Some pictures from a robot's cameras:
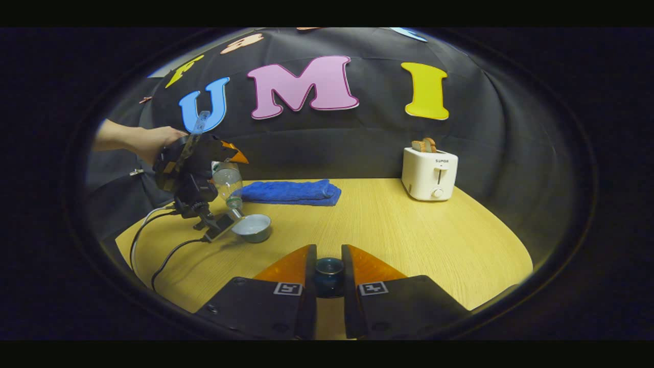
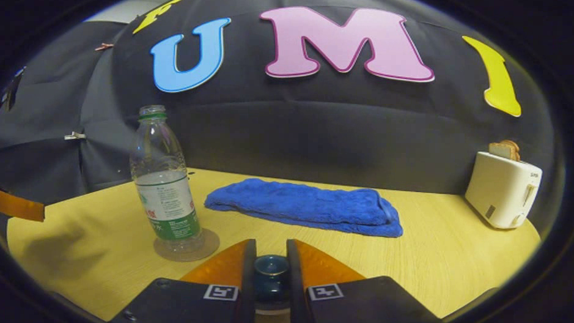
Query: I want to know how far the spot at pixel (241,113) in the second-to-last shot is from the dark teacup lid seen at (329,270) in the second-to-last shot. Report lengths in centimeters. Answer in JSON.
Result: {"answer_cm": 64.4}
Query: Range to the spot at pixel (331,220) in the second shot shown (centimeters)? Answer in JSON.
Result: {"answer_cm": 30.2}
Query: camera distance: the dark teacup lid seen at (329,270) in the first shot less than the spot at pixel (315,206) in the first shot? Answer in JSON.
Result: {"answer": true}
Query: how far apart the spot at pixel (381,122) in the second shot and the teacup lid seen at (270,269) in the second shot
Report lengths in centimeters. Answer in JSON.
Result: {"answer_cm": 39.5}
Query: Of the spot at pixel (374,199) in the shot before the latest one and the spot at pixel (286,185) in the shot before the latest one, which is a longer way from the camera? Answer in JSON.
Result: {"answer": "spot at pixel (286,185) in the shot before the latest one"}
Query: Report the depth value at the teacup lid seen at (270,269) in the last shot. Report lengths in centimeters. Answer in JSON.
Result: {"answer_cm": 9.9}
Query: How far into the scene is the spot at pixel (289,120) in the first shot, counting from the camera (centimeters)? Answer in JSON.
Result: {"answer_cm": 51.2}
